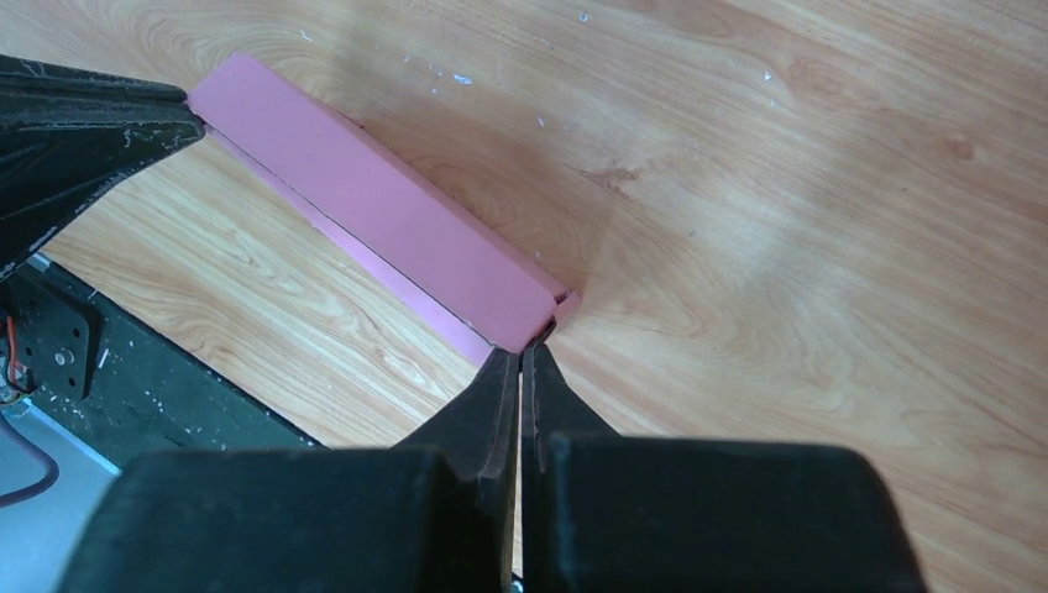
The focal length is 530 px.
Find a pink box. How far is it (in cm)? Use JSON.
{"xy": [482, 293], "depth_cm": 15.3}
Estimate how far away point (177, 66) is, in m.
0.264
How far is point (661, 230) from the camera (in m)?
0.206
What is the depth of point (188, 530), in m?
0.031
